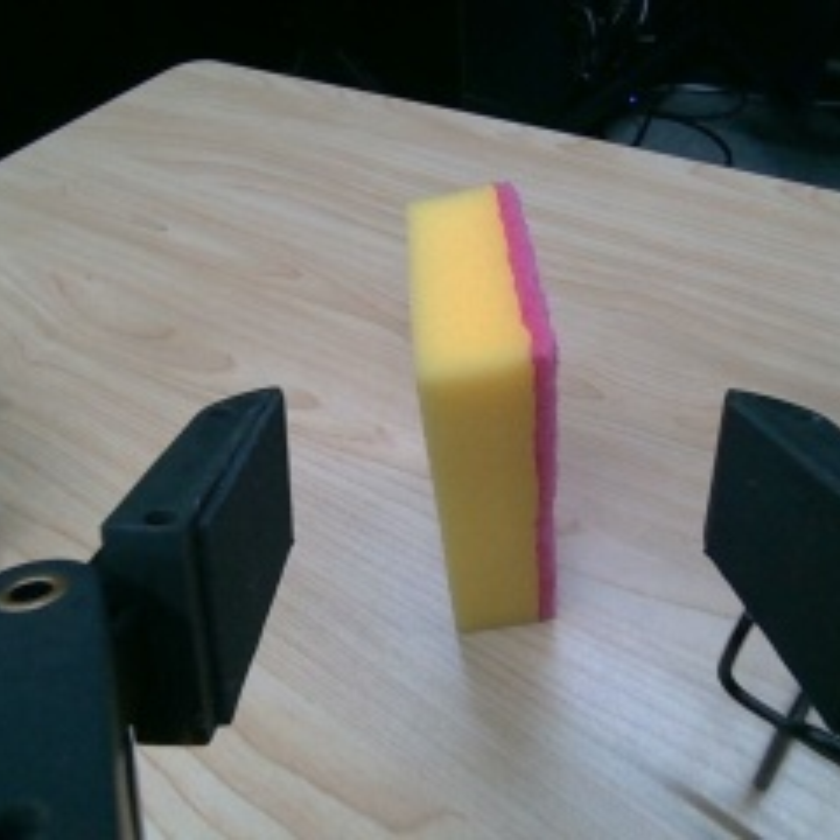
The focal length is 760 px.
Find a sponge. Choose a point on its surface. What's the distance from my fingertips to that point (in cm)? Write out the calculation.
Where the fingertips would meet: at (499, 464), depth ≈ 11.2 cm
Sponge: at (481, 313), depth ≈ 16.1 cm
Ahead = object depth - fingertip depth = 16.1 - 11.2 = 4.9 cm
Right of the fingertips ≈ 0.0 cm
Down from the fingertips ≈ -2.9 cm
Straight-line distance = √(ahead² + right² + down²) = √(4.9² + 0.0² + (-2.9)²) = 5.7 cm
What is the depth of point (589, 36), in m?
1.534
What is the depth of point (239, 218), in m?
0.414
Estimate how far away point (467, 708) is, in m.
0.216
